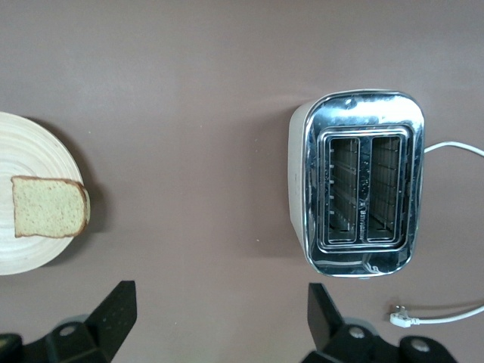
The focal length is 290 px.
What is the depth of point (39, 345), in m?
0.103
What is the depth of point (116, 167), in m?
0.565
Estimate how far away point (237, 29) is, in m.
0.511
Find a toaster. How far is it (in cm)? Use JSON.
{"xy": [355, 162], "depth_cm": 39.0}
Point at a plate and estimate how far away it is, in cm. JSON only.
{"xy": [31, 151], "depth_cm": 54.2}
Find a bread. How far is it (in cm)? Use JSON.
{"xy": [51, 207], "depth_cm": 54.8}
